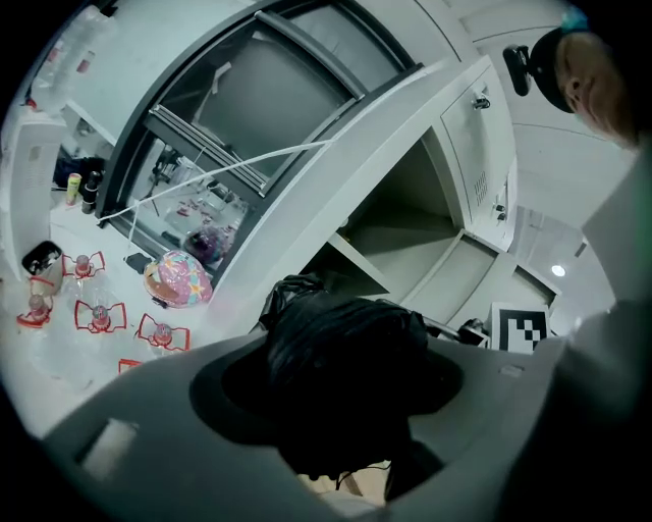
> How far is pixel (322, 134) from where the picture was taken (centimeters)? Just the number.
65.6
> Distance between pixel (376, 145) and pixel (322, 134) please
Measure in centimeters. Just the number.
71.5
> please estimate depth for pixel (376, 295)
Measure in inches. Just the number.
14.9
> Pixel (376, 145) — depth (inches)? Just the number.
6.0
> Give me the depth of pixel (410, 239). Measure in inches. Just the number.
15.4
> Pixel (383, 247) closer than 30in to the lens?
Yes
